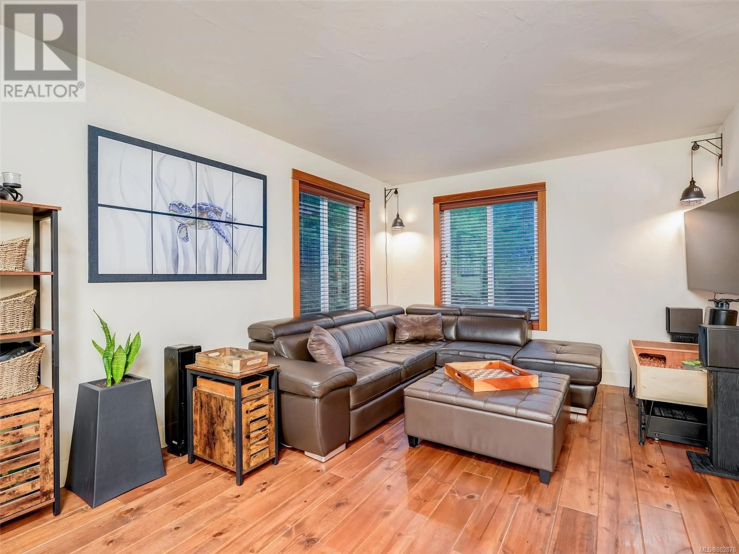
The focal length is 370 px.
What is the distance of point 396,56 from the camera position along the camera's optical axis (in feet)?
7.38

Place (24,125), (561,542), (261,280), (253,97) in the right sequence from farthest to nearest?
1. (261,280)
2. (253,97)
3. (24,125)
4. (561,542)

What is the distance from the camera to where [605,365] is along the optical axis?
13.5 feet

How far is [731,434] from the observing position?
224 cm

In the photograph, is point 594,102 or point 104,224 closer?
point 104,224

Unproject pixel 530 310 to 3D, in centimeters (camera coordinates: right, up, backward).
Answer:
(199, -41, -454)

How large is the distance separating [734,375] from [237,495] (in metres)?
3.05

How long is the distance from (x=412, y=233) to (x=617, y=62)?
333cm

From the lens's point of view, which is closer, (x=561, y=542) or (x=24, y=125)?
(x=561, y=542)

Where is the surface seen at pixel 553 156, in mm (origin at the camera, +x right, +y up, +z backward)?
(2121, 1393, -4250)

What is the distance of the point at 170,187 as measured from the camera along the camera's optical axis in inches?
106

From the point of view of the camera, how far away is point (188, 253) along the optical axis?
2814 mm

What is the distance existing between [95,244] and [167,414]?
4.15 feet

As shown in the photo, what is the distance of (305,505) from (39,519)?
1.34 m

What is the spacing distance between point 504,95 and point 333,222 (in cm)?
242

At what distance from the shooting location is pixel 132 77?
8.14 ft

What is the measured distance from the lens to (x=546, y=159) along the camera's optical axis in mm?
4383

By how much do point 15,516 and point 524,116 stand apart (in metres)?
4.16

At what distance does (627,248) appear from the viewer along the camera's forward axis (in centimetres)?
401

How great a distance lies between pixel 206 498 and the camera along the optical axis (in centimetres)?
208

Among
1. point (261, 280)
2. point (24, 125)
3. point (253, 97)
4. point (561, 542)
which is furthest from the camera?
point (261, 280)

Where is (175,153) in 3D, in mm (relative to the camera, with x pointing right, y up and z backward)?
(-1432, 914, -2721)
